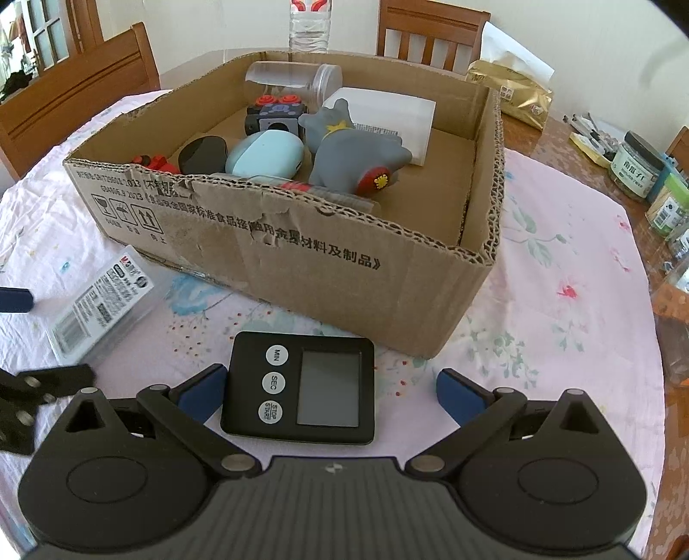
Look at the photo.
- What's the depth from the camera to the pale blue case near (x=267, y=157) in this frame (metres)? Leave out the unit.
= 0.19
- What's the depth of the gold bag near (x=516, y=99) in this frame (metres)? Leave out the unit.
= 0.33
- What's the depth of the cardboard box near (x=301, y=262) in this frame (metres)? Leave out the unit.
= 0.13
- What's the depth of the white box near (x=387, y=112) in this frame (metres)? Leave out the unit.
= 0.20
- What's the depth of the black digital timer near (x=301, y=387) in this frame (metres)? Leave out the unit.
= 0.14
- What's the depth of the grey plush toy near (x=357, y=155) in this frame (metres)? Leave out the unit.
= 0.17
